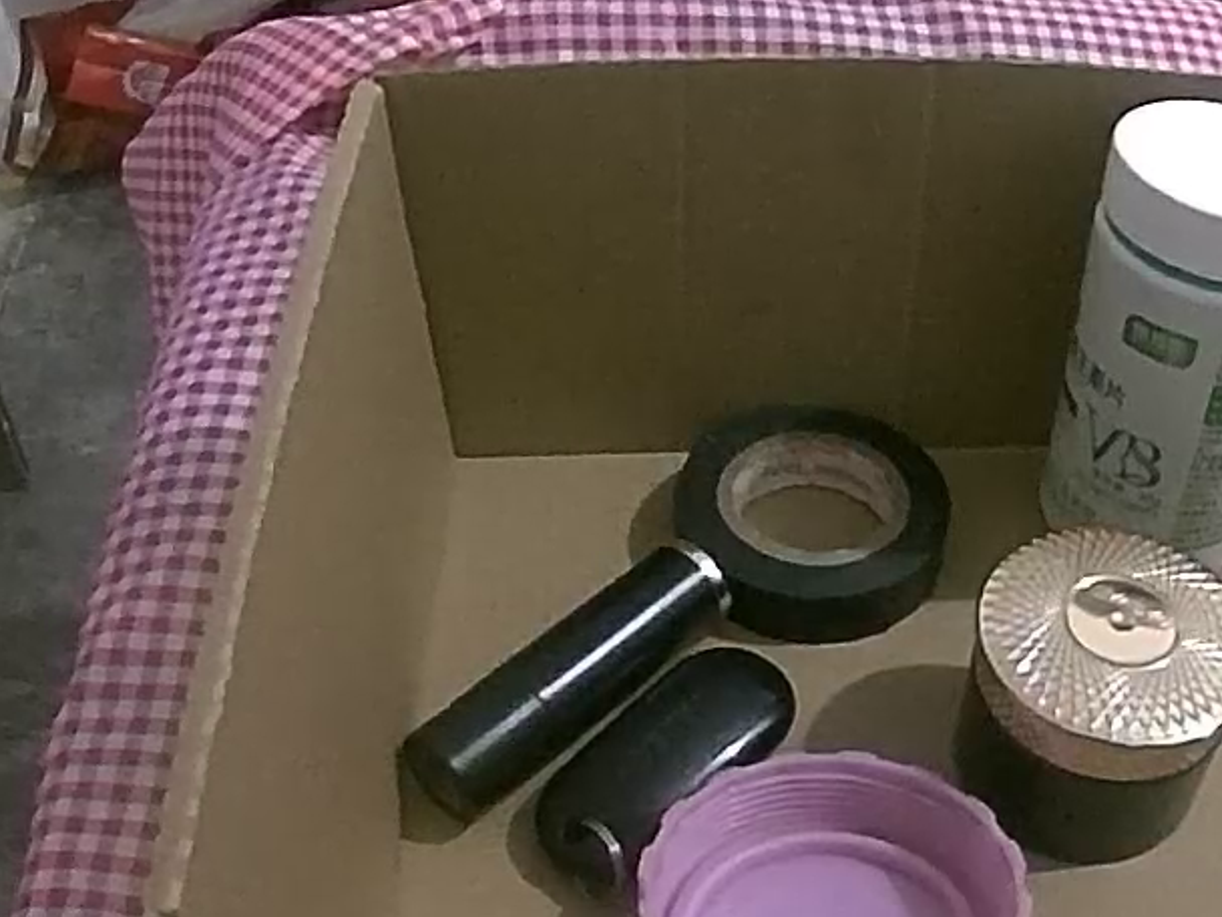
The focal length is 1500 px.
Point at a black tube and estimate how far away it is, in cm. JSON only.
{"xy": [567, 684], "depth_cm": 32.1}
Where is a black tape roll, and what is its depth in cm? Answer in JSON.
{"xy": [812, 523], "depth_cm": 36.2}
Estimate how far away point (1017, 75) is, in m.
0.313
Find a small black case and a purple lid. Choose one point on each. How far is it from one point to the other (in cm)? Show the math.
Small black case: pixel (668, 775), depth ≈ 30.7 cm
Purple lid: pixel (829, 885), depth ≈ 29.5 cm
Offset in the image plane ≈ 3.8 cm
Depth offset = 30.7 - 29.5 = 1.2 cm
Straight-line distance = √(offset in the image plane² + depth offset²) = √(3.8² + 1.2²) = 4.0 cm
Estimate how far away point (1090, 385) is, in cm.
32.7
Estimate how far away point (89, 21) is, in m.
1.383
